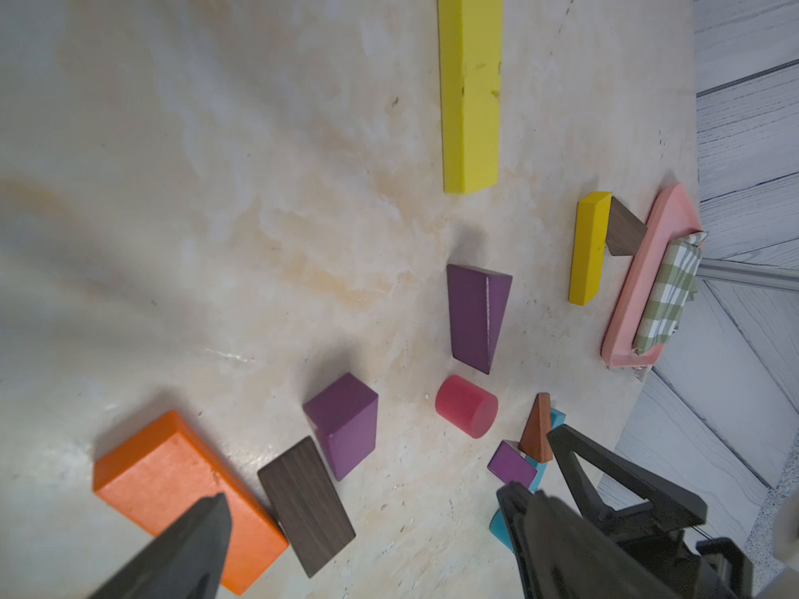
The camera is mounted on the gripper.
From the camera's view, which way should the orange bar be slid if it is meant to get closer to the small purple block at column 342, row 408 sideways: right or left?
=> right
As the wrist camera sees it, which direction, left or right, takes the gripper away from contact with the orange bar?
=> right
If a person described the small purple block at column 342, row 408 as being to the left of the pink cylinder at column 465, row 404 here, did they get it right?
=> yes
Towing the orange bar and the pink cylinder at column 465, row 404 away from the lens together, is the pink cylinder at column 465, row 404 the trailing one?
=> no
